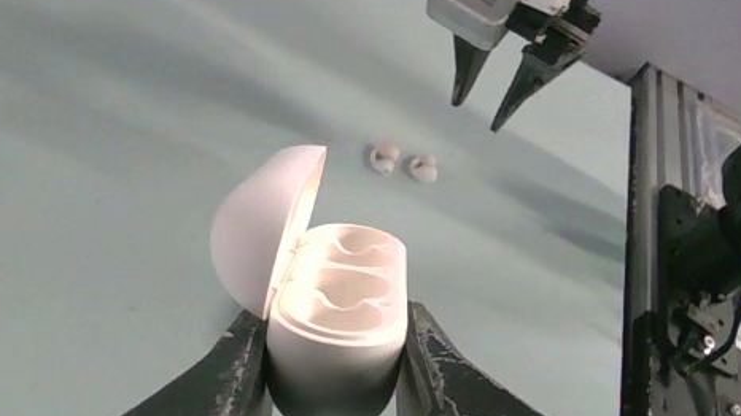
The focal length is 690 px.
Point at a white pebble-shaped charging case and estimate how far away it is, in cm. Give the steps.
Location: (317, 278)
Edges: (266, 162), (379, 413)
Apparent size = sqrt((379 - 266)**2 + (413 - 162)**2) = 275 px
Real size ~ 5.1 cm
Depth = focal length * real size / apparent size = 690 * 5.1 / 275 = 12.8 cm
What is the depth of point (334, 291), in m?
0.12
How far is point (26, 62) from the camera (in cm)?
50.0
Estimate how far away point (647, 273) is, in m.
0.60
